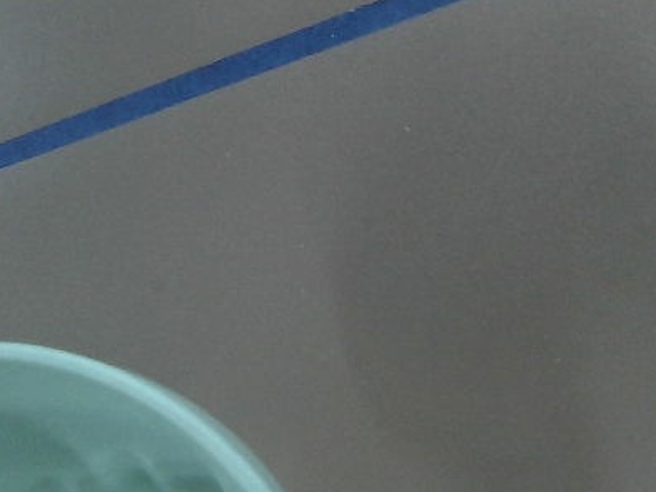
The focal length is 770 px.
Please report the distance between the lens and the point at (264,321). Use centimetres. Format: JSON
Answer: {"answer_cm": 26.6}
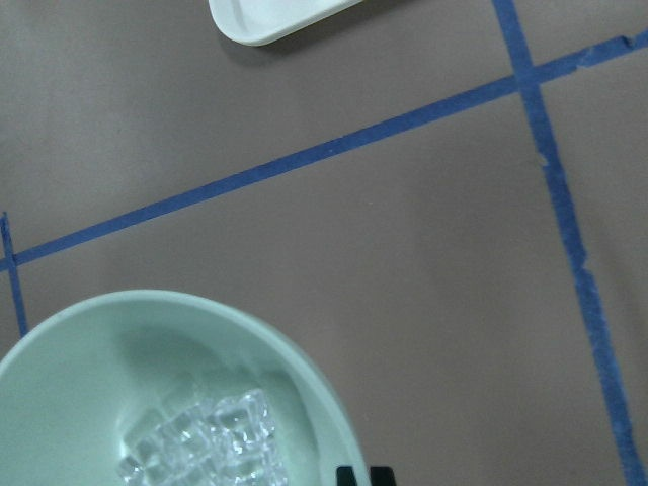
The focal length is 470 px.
Please report the distance between the lens and the point at (360,330). Use centimetres. Format: JSON
Answer: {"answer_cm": 28.2}
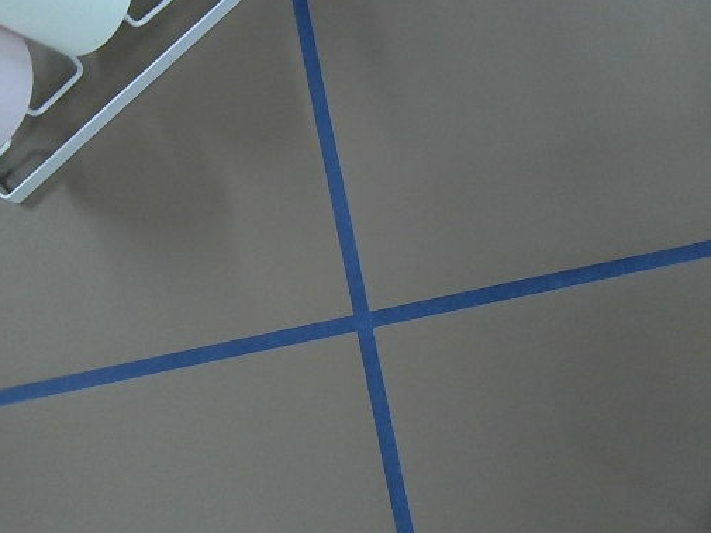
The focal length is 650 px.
Please report the distance between the lens and the point at (458,3). Use centimetres. Format: JSON
Answer: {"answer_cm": 42.1}
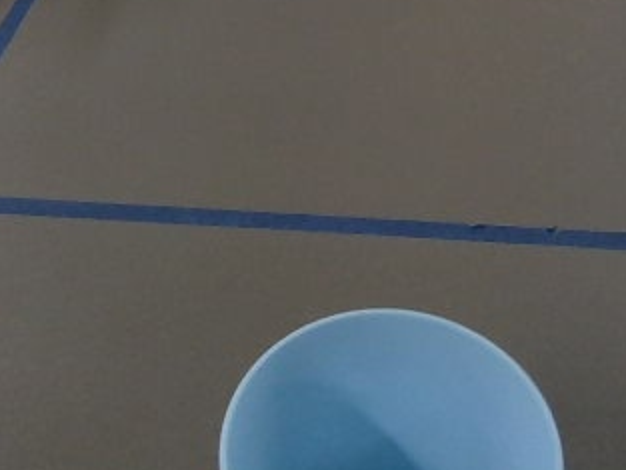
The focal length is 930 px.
Please report the distance between the lens and the point at (19,127). Use centimetres. Format: JSON
Answer: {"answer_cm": 42.5}
